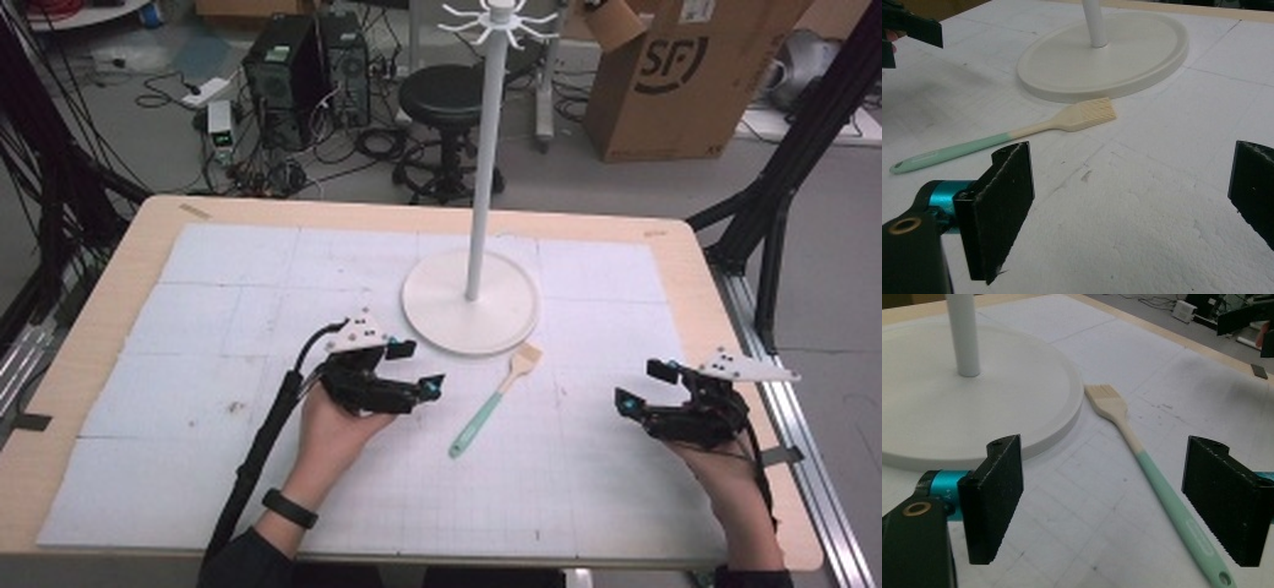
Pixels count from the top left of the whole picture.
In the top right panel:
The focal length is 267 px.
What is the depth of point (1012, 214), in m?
0.083
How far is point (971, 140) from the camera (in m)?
0.249
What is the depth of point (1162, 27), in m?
0.329
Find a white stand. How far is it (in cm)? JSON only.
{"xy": [1107, 52], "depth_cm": 30.5}
